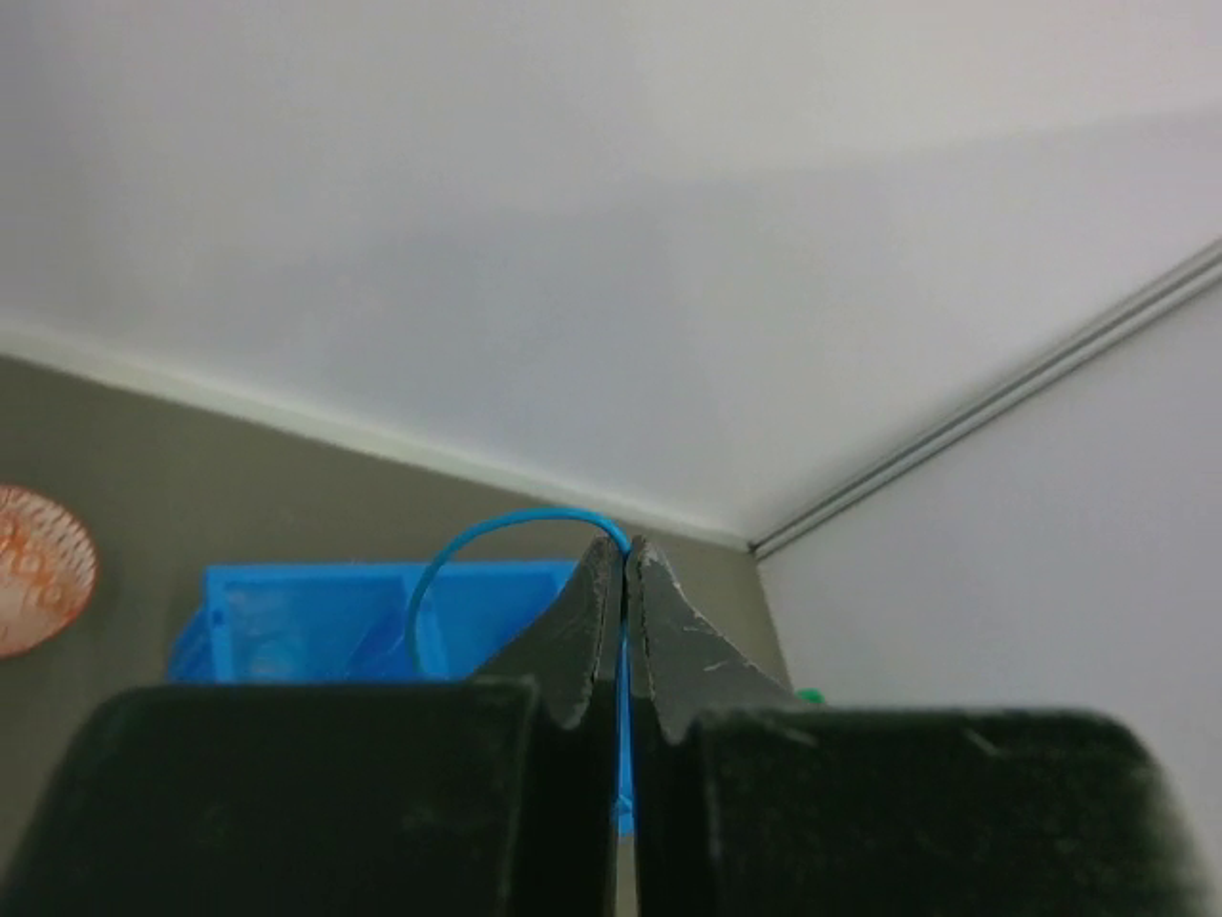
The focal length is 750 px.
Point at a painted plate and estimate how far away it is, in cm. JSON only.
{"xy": [48, 554], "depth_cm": 51.0}
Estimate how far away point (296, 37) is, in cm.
47.3
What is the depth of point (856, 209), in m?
0.67
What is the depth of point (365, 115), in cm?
52.2
